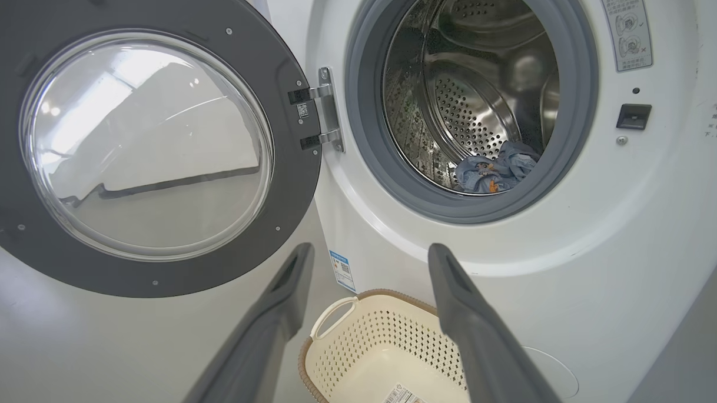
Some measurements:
Which lies at a shorter distance from the camera: the point at (243,296) or the point at (523,150)?
A) the point at (243,296)
B) the point at (523,150)
B) the point at (523,150)
checking depth order, the point at (293,20) or the point at (466,113) nearer the camera?
A) the point at (466,113)
B) the point at (293,20)
B) the point at (293,20)
Measured from the camera, is the point at (239,44) farther than the point at (414,110)?
A) No
B) Yes
A) No
what is distance of the point at (495,283) to the camera
A) 144.4 cm
B) 93.2 cm
C) 60.1 cm
D) 38.8 cm
D) 38.8 cm
How far from the point at (243,296) is the point at (523,150)?
A) 159.1 cm
B) 106.4 cm
C) 71.1 cm
D) 47.6 cm
C) 71.1 cm
